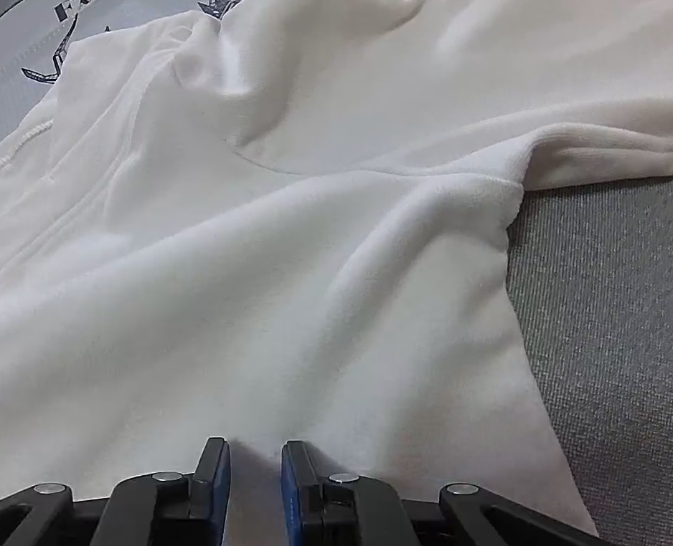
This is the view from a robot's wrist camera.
What depth does the camera see the surface at <156, 266> at? About 0.188 m.
Would the surface at <91, 107> be more than 0.6 m from the camera in this shot? True or false? False.
Between the surface at <26, 59> and the surface at <156, 266>, what's the distance? About 0.220 m.
Tell me how far into the scene the surface at <600, 440> sits, measured from the camera. About 0.150 m.
How far back from the surface at <566, 128> is the surface at <76, 86> along the optical axis? About 0.078 m.
Please give distance of the surface at <566, 128> from the surface at <157, 439>. About 0.182 m.
Which is further into the scene, the surface at <26, 59> or the surface at <157, 439>? The surface at <26, 59>.
